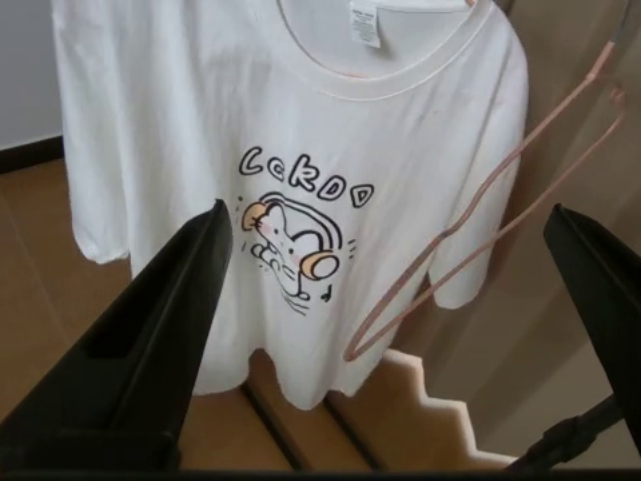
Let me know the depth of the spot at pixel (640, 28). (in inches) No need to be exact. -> 21 inches
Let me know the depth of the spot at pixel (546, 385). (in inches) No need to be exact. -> 36 inches
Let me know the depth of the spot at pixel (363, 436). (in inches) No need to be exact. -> 47 inches
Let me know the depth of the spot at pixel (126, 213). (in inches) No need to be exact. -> 22 inches
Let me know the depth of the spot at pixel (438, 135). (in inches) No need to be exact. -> 20 inches
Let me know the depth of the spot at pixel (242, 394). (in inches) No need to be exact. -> 49 inches
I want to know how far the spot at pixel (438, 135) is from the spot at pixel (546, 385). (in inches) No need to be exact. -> 28 inches
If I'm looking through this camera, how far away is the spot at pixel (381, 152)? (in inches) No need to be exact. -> 21 inches
